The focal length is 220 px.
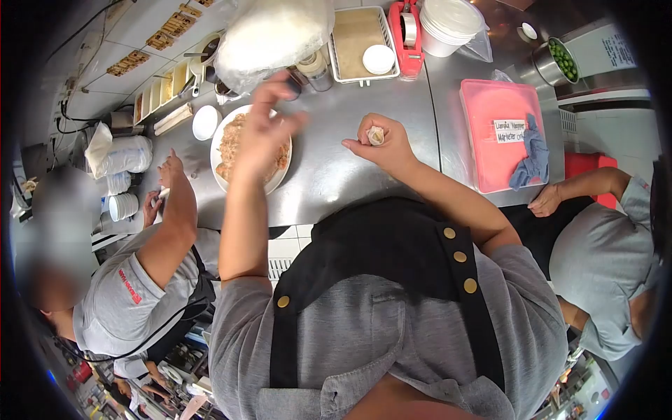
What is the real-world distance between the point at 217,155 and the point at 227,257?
325mm

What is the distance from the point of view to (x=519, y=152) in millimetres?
435

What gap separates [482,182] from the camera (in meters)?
0.46

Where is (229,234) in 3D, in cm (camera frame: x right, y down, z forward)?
(-17.1, 3.8, 29.9)

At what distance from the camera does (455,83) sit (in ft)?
1.55

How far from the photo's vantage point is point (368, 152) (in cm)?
33.0

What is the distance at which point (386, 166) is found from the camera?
0.33 metres

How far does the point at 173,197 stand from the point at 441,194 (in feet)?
1.77

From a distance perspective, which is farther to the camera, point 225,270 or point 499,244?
point 225,270

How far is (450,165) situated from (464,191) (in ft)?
0.73

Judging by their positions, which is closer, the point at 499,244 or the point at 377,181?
the point at 499,244

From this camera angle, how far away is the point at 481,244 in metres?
0.30

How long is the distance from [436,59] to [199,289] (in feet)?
3.15

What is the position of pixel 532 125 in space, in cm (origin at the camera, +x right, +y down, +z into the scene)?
(56.0, -24.7, 40.0)

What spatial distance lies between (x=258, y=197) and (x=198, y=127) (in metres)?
0.45

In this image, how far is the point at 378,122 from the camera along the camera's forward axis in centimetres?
29.6

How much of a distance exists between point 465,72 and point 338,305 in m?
0.69

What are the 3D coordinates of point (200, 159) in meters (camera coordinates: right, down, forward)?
(-0.463, -0.166, 0.588)

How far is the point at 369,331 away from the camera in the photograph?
0.17 m

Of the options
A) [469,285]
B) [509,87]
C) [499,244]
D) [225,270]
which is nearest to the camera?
[469,285]

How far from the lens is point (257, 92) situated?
230 mm

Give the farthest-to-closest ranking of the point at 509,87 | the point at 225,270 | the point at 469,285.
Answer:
the point at 509,87
the point at 225,270
the point at 469,285
